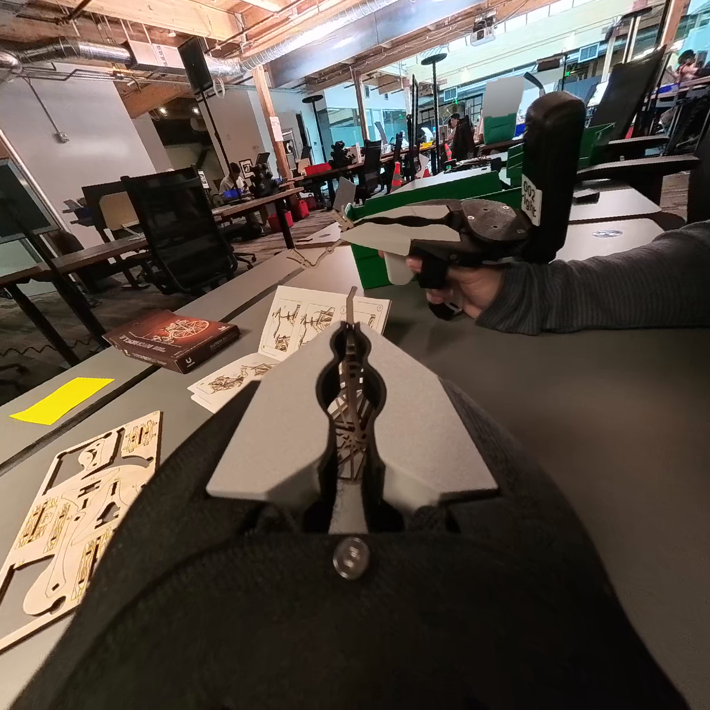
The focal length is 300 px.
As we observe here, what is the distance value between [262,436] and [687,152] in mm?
5636

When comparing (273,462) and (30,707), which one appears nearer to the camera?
(30,707)

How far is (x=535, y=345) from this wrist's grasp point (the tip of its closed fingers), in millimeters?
207

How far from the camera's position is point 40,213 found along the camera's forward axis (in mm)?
1434

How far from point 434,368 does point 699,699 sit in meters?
0.209

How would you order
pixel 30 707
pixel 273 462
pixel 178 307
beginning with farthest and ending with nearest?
pixel 178 307, pixel 273 462, pixel 30 707

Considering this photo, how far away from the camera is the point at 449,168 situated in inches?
69.08

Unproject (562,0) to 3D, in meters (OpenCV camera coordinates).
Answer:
(3.179, -5.442, 4.569)

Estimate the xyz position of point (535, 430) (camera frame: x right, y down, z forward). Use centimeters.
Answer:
(12.2, 5.1, 20.1)

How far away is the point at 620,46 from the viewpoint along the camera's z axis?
444.6cm

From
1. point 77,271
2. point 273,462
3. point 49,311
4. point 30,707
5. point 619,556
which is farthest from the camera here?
point 49,311

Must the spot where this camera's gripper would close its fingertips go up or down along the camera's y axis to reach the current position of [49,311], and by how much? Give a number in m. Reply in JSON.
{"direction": "up", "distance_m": 0.541}

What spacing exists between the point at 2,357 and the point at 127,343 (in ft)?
11.383

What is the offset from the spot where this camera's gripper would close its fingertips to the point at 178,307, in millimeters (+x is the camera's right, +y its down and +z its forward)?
(-1700, -439, 2716)

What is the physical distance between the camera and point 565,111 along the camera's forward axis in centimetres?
18.8

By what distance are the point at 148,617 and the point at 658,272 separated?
0.356 meters

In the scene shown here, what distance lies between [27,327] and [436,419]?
16.286ft

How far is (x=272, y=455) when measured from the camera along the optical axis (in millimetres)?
72

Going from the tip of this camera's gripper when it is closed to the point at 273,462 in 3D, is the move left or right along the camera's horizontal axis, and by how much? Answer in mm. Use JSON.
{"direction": "left", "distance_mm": 19}

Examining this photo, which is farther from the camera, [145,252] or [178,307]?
[178,307]

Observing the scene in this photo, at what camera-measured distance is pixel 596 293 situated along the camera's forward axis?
256 mm

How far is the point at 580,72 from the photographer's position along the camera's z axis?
4.659 m

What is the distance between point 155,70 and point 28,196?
5180mm

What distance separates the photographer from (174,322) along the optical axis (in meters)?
0.461

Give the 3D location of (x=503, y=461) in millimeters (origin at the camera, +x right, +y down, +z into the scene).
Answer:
(35, 25, 71)

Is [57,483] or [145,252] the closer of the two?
[57,483]

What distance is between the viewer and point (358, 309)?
29.1 cm
